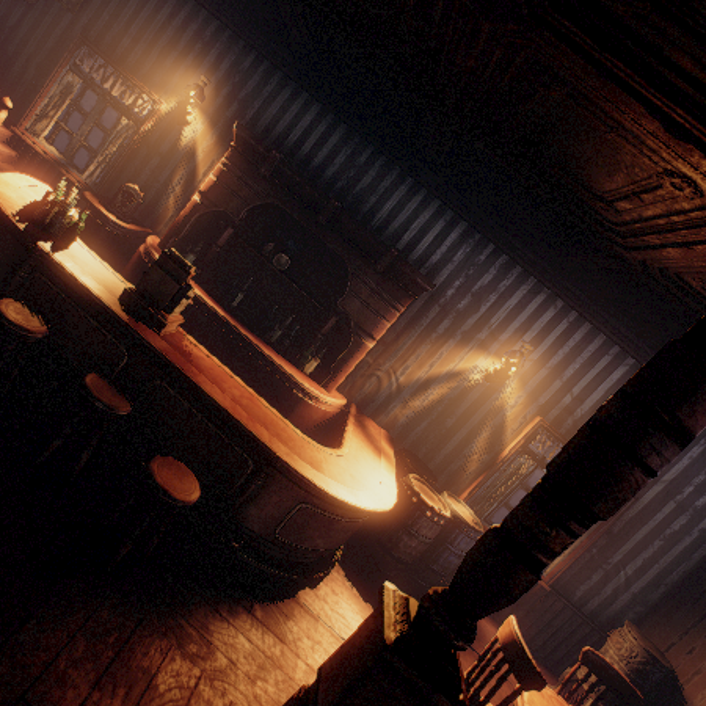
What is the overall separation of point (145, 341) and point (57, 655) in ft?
6.85

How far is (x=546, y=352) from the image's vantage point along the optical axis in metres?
6.66

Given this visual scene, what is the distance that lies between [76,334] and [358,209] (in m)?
3.86

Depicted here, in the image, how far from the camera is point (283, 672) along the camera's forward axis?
3.71 metres

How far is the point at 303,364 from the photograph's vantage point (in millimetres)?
6314

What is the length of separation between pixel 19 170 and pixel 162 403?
510cm

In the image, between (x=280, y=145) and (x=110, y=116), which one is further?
(x=110, y=116)

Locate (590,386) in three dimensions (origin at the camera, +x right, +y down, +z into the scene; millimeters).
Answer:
(2980, 392, 6704)

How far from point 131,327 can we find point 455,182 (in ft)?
13.4

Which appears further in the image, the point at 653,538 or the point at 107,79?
the point at 653,538

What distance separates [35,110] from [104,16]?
1618 mm

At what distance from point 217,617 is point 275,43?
6.31 metres

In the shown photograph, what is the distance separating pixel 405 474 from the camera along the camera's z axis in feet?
20.8

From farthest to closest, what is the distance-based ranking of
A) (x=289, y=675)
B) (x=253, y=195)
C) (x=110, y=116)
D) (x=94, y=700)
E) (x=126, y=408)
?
(x=110, y=116) → (x=253, y=195) → (x=289, y=675) → (x=126, y=408) → (x=94, y=700)

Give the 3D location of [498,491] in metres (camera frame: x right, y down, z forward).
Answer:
(1.86, 1.78, 6.93)

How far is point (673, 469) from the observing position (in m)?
6.81

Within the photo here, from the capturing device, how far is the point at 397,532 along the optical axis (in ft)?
18.4

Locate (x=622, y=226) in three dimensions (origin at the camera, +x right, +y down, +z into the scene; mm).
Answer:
(1955, -942, 3794)

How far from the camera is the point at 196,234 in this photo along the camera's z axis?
661cm

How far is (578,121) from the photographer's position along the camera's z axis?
2.89 m

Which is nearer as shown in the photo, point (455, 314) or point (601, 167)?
point (601, 167)

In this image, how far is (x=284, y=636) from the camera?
4.01m

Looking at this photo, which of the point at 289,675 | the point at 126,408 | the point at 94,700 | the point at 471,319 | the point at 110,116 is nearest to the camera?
the point at 94,700
